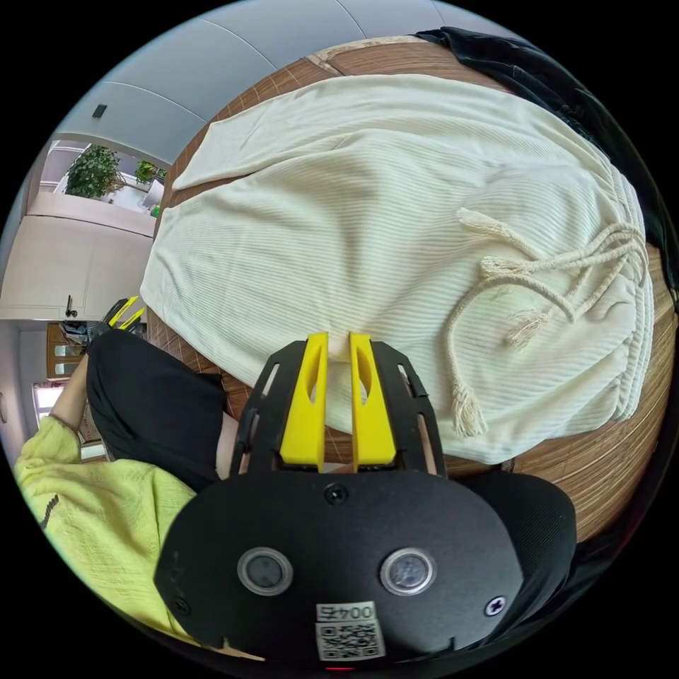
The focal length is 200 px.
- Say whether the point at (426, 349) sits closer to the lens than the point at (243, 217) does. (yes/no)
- yes
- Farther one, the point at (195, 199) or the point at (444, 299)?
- The point at (195, 199) is more distant.
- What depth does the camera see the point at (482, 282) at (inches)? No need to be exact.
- Somewhere near 4 inches.
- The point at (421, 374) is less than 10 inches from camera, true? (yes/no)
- yes
